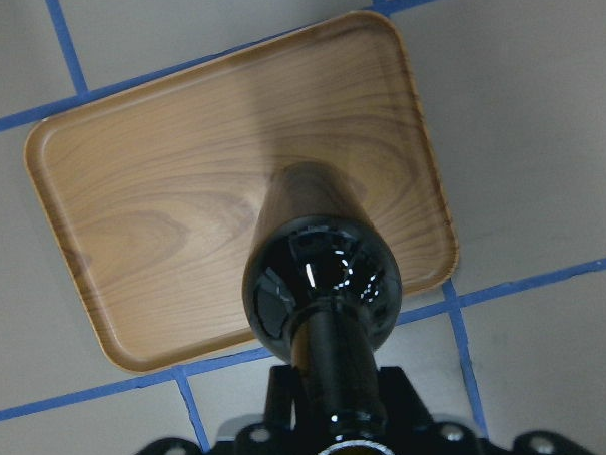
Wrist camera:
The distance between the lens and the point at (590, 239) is 37.8 cm.
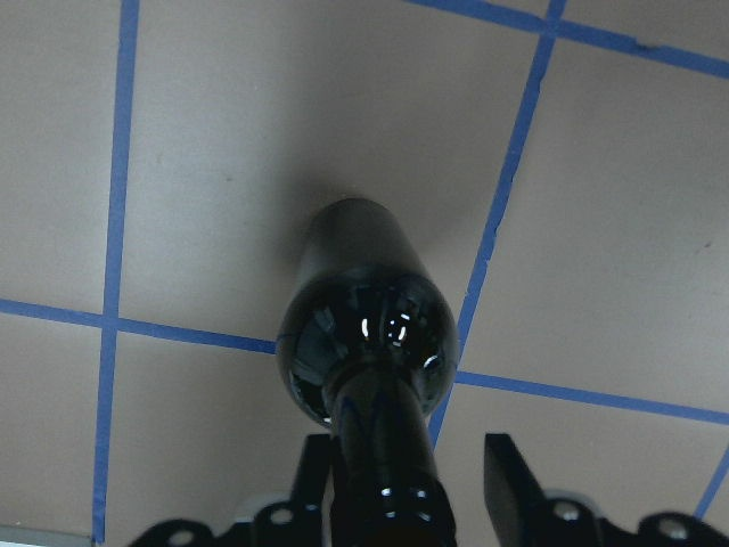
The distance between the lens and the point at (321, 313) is 18.9 cm.
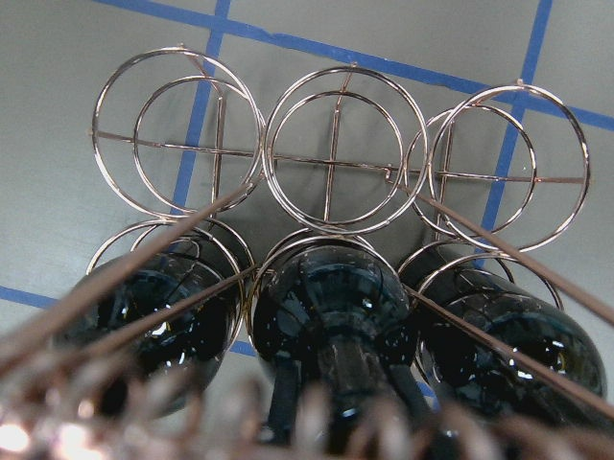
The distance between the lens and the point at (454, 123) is 33.9 cm.
